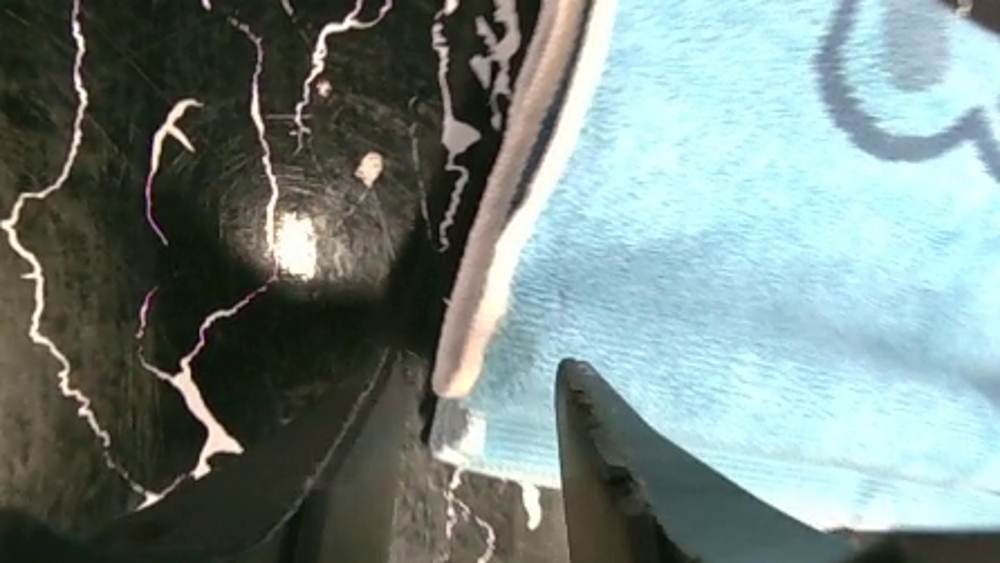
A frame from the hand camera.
### Compute the distance from the fingertips to the blue towel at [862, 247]. Give it in inches. Roughly is fine. Just the number.
4

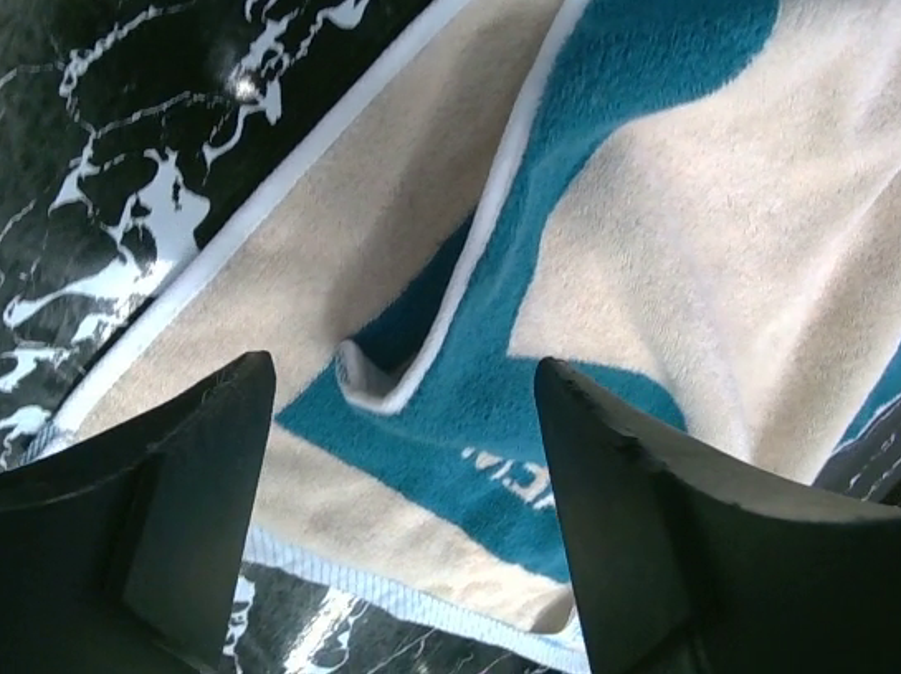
### Compute the distance from the fingertips to the towel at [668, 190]. Give it in inches. Roughly is fine. Just the number.
4

